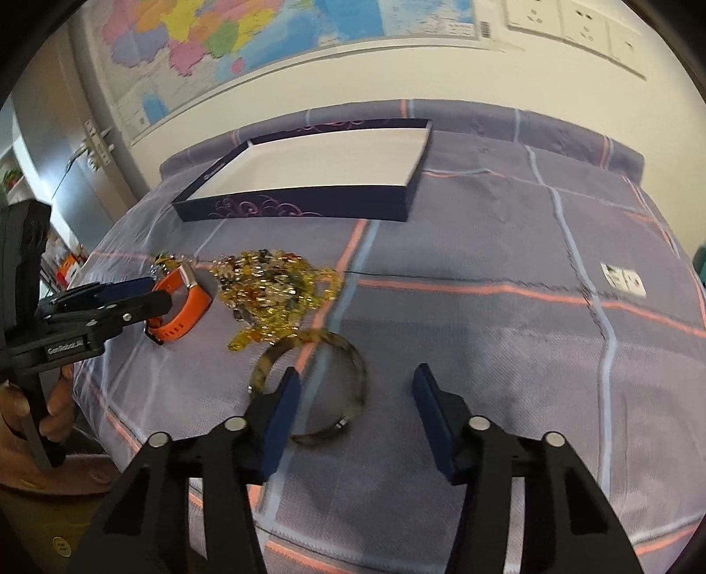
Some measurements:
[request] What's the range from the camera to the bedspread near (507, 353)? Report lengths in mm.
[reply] 119 millimeters
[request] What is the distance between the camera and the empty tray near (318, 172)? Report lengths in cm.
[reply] 27.6 centimeters
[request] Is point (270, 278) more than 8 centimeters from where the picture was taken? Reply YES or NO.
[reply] YES
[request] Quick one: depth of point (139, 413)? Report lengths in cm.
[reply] 13.6 centimeters
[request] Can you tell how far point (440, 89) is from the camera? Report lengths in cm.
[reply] 29.3 centimeters
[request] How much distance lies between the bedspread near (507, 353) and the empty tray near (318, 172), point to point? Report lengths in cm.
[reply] 26.2 centimeters
